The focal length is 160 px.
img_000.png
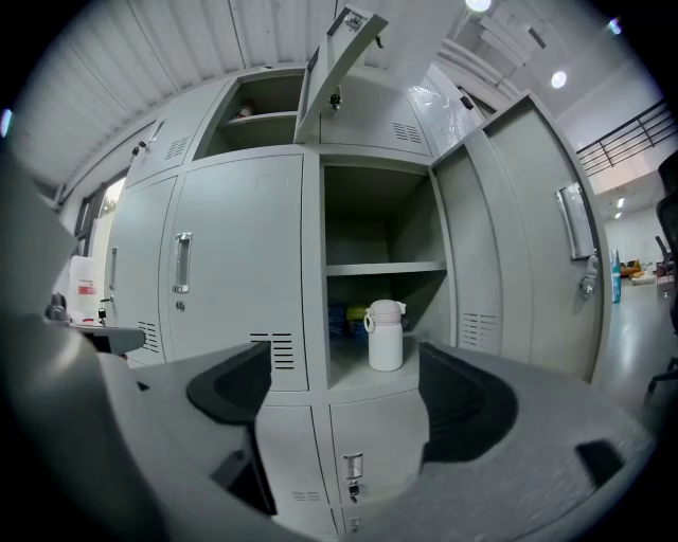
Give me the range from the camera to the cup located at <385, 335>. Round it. ~28 centimetres
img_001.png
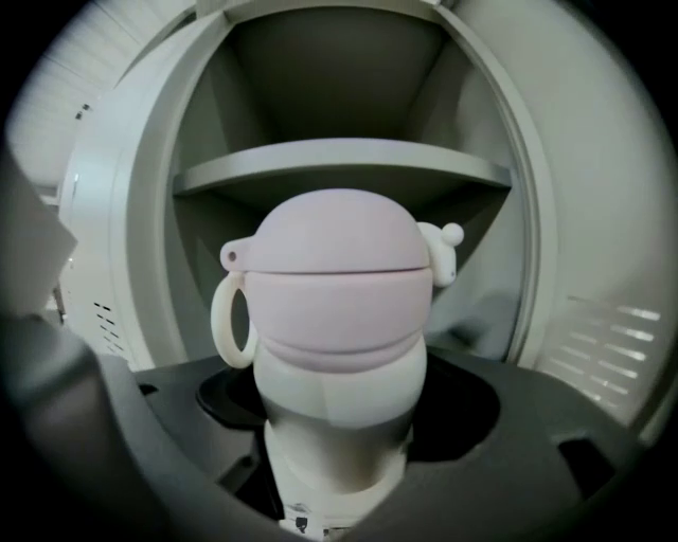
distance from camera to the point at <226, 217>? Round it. ~18 centimetres
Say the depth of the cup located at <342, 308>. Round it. ~4 centimetres
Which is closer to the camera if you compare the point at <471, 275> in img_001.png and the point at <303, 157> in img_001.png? the point at <303, 157> in img_001.png
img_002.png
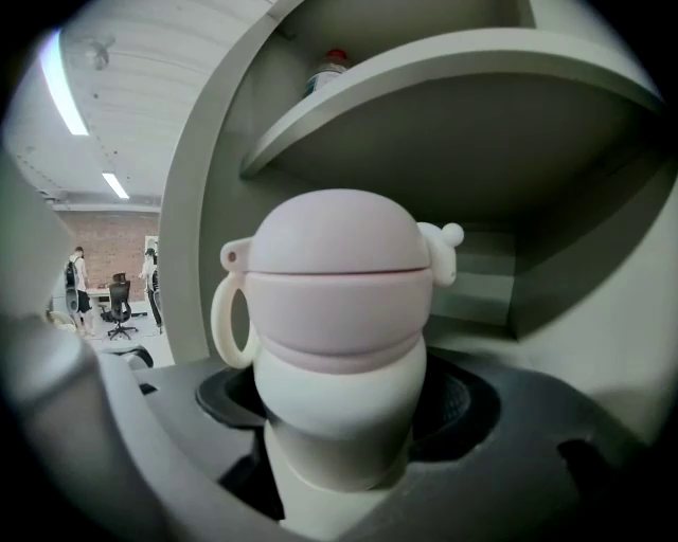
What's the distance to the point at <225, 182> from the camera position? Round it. ~11 centimetres
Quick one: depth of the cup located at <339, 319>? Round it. ~5 centimetres
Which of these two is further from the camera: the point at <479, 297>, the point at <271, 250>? the point at <479, 297>
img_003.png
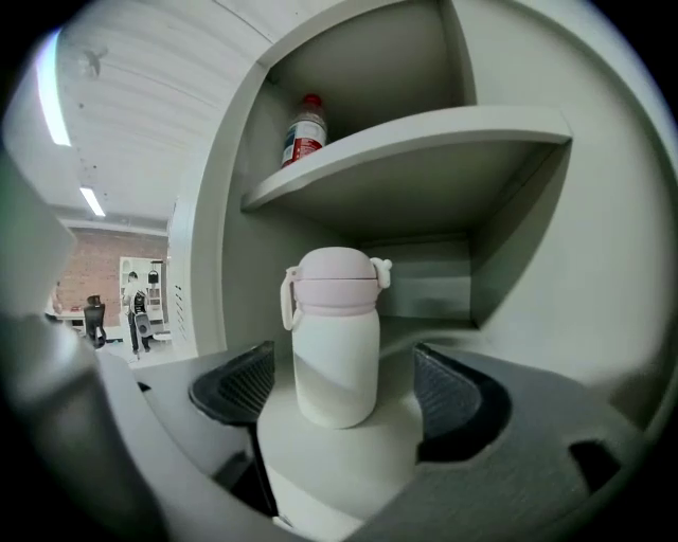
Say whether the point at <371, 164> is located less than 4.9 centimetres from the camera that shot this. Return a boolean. false
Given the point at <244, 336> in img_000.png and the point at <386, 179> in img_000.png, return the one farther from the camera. the point at <386, 179> in img_000.png
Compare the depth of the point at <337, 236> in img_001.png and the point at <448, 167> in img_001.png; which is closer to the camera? the point at <337, 236> in img_001.png
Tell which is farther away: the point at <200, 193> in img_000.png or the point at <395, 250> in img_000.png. the point at <395, 250> in img_000.png
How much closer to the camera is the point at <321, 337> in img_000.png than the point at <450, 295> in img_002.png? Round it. 9 centimetres
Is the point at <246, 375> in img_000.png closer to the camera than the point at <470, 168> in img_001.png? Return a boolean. true
